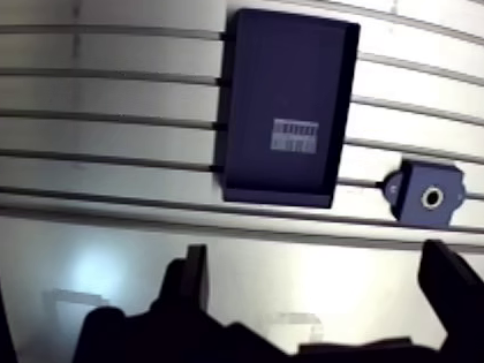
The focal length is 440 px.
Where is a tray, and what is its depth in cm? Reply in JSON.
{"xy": [265, 63], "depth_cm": 45.2}
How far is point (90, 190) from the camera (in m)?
0.51
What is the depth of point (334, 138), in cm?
48.1
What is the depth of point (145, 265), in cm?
54.0
